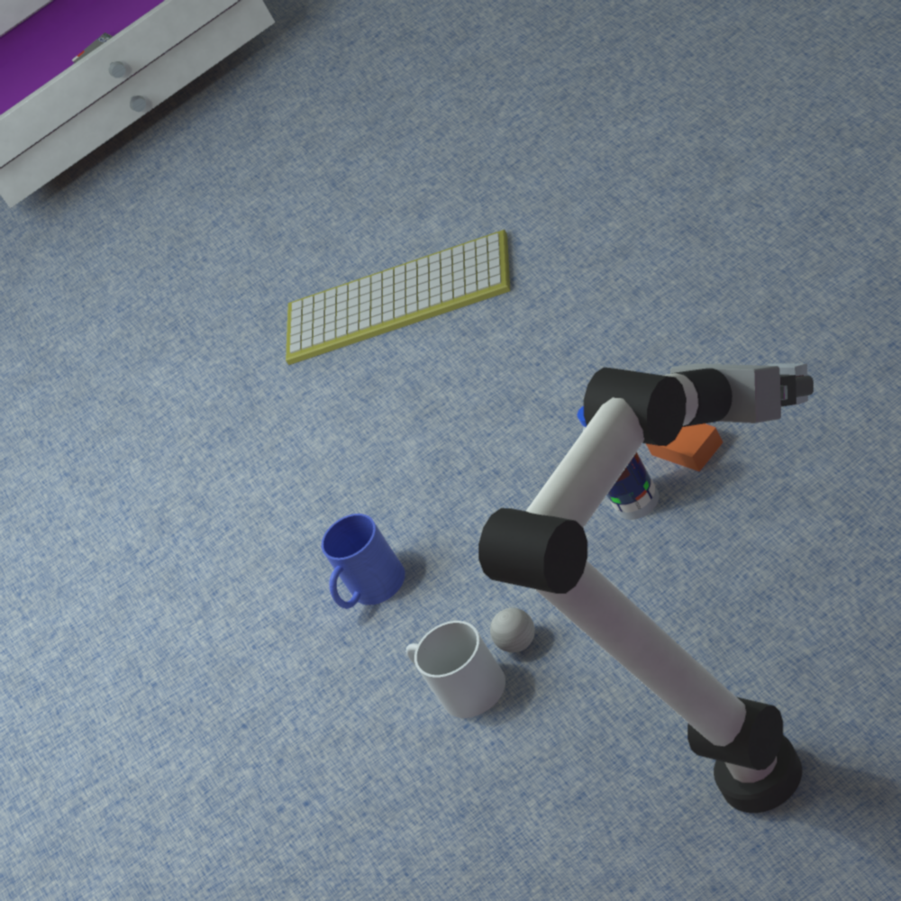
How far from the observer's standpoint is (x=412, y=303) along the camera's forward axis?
3883mm

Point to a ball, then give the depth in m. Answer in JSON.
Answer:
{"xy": [512, 630], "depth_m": 3.306}

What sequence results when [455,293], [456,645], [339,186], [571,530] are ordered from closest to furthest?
[571,530] < [456,645] < [455,293] < [339,186]

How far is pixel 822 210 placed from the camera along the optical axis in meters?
3.677

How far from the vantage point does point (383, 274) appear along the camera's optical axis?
12.981 feet

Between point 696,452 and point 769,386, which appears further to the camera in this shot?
point 696,452

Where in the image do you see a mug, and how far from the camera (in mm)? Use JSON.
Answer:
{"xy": [361, 561], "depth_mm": 3453}

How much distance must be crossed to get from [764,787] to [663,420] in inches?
19.58

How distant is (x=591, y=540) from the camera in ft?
11.240

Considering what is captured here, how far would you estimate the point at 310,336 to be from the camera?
3.927 meters

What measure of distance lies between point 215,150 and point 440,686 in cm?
143.6

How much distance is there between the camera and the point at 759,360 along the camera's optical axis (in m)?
3.525

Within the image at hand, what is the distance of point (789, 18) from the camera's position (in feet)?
13.133

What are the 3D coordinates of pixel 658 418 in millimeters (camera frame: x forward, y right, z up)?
(2751, 217, 33)

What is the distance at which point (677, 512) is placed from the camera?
3397 mm

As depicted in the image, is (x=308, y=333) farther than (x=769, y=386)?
Yes

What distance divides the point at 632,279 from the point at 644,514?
463 millimetres

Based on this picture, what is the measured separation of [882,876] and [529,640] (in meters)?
0.612

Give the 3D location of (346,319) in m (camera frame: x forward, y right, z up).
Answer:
(3.920, -0.155, 0.195)
